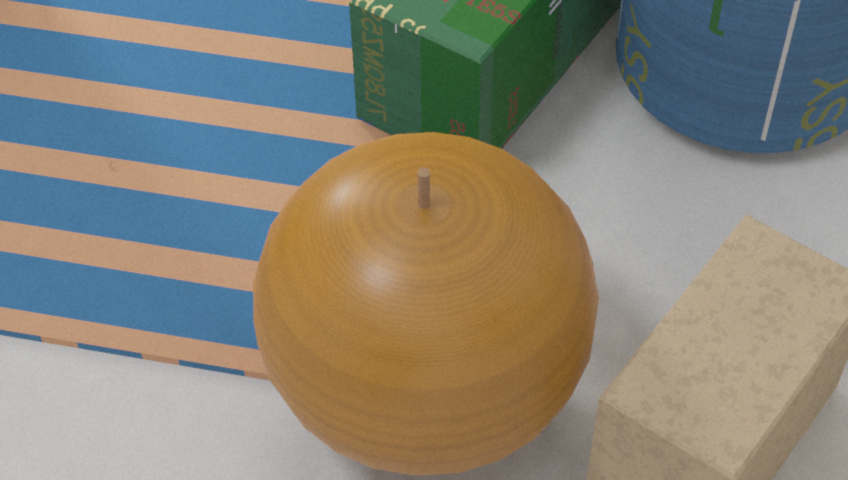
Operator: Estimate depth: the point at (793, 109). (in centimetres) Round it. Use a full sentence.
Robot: From where the picture was taken, the point at (793, 109) is about 40 centimetres away.
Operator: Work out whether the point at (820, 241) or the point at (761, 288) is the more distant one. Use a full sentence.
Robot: Of the point at (820, 241) and the point at (761, 288), the more distant from the viewpoint is the point at (820, 241).
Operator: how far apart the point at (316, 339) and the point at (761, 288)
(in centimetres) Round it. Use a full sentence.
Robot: Measured point to point, the point at (316, 339) and the point at (761, 288) are 10 centimetres apart.
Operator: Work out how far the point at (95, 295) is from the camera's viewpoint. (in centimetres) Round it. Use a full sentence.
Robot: Relative to the camera, the point at (95, 295) sits at a depth of 39 centimetres.
